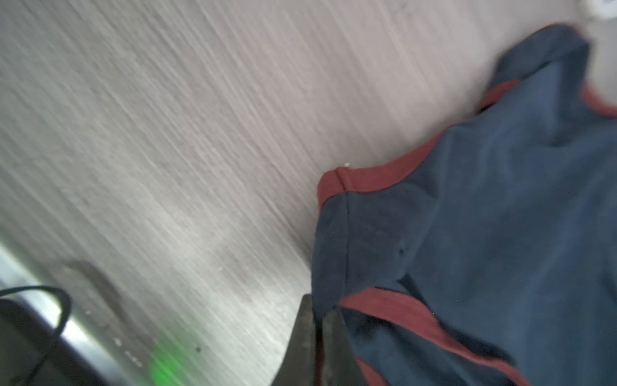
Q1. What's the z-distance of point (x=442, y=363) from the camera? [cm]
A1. 16.5 cm

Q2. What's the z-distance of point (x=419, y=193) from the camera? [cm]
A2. 16.2 cm

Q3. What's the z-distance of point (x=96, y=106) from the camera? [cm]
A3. 12.5 cm

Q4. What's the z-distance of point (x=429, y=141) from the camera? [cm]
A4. 17.2 cm

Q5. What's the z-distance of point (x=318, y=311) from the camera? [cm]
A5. 8.0 cm

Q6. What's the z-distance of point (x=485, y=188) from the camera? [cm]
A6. 17.4 cm

